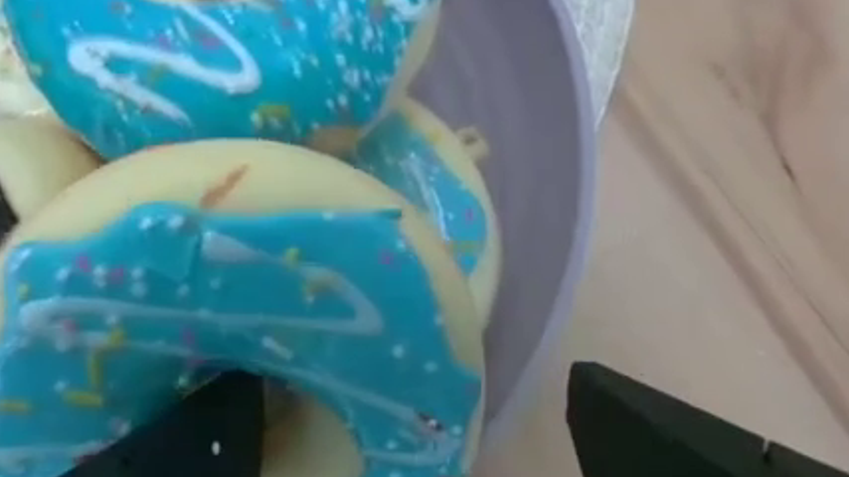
**Question:** Using the camera on the wrist, should the hand be nudged up or down to point right at the purple plate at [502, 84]?
A: up
B: down
**Answer:** A

**Question:** Project the fingertip-to-purple plate vector onto the approach axis: how long is it?
A: 0.060 m
B: 0.131 m
**Answer:** A

**Question:** what sideways move puts the gripper in line with the purple plate?
A: left 0.023 m
B: right 0.023 m
**Answer:** B

**Question:** What left-right shift would put the TCP in line with the mint-iced donut at [227, 253]?
A: left 0.027 m
B: right 0.027 m
**Answer:** A

**Question:** Please estimate how far the blue donut at [267, 64] lies ahead of the gripper tips along its pointing axis.
**Answer:** 0.014 m

**Question:** Does the ray from the fingers go within 0.039 m of the blue donut at [267, 64]?
A: No
B: Yes
**Answer:** A

**Question:** How far does the camera sit from the mint-iced donut at [227, 253]?
A: 0.163 m
B: 0.082 m
C: 0.041 m
**Answer:** B

